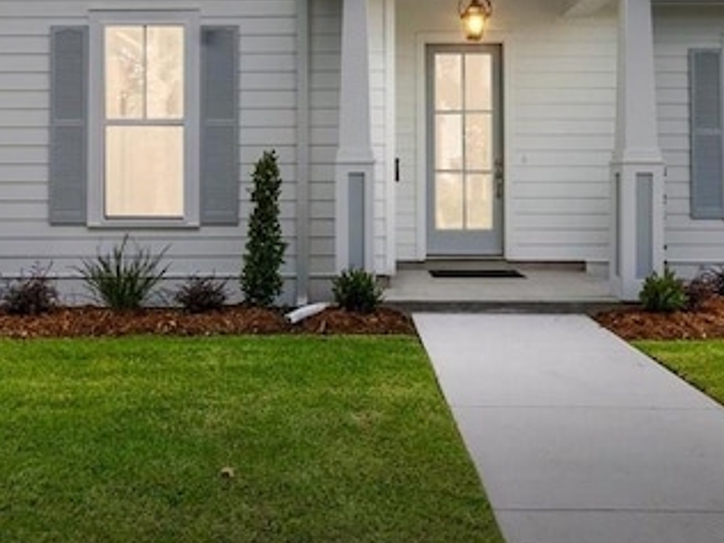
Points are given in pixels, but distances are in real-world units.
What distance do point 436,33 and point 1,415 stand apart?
22.4 ft

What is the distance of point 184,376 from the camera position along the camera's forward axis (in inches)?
224

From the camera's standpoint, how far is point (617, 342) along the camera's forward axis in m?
6.83

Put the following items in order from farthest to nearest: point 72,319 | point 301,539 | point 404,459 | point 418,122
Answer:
point 418,122
point 72,319
point 404,459
point 301,539

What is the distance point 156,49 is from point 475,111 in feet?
12.5

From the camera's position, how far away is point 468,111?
32.8 ft

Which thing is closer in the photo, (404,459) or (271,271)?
(404,459)

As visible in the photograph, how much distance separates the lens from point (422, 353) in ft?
20.8

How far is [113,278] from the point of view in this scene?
26.6ft

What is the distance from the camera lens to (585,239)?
10019 millimetres

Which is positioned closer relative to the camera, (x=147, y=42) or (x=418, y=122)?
(x=147, y=42)

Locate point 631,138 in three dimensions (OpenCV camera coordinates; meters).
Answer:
(2.49, -1.24, 7.88)

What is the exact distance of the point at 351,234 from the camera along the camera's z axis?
7.74m

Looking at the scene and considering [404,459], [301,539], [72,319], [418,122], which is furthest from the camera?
[418,122]

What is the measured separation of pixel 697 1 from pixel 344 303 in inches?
210

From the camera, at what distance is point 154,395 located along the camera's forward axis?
17.1 feet

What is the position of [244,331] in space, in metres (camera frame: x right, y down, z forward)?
(-0.99, 0.48, 7.25)

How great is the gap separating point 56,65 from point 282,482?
6.10m

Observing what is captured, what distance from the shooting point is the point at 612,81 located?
9.89 meters

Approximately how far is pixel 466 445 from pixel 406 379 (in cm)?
126

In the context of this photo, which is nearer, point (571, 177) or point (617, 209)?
point (617, 209)

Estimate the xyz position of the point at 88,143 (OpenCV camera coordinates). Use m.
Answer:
(-2.75, -1.29, 8.40)

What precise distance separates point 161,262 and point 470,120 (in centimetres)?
399
